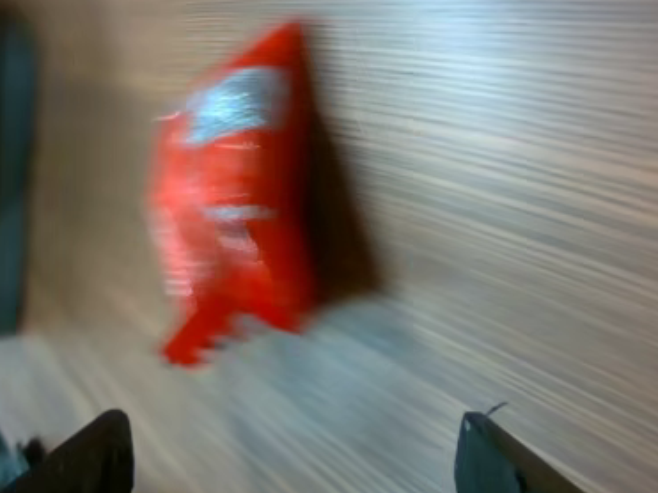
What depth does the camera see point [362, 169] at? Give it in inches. Estimated at 9.2 inches.
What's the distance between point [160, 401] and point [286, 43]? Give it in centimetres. Best guess: 23.9 centimetres.
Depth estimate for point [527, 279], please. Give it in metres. 0.191 metres.
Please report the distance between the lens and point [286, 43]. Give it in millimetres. Approximately 249 millimetres.
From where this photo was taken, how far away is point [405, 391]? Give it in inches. Somewhere near 9.0 inches.
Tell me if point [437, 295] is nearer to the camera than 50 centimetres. Yes.
